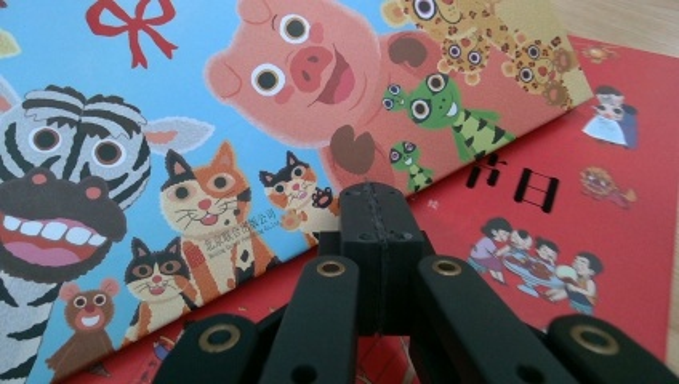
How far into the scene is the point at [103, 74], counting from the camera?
Relative to the camera, the point at [103, 74] sits at a depth of 8.0 centimetres.

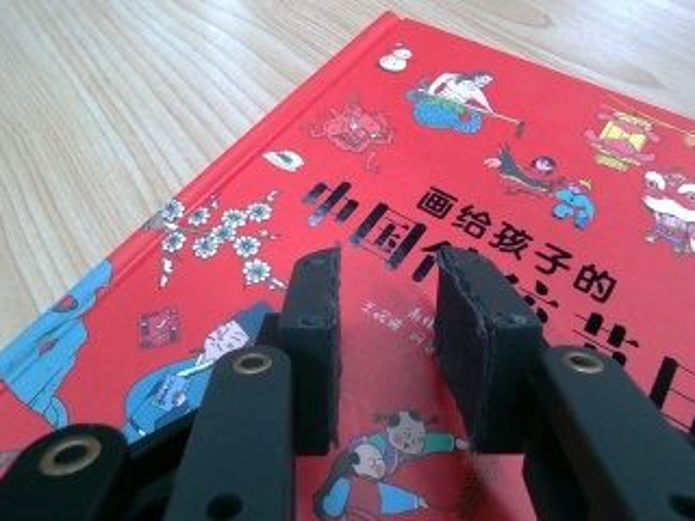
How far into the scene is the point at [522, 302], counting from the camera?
Relative to the camera, the point at [522, 302] sits at a depth of 7.3 centimetres.

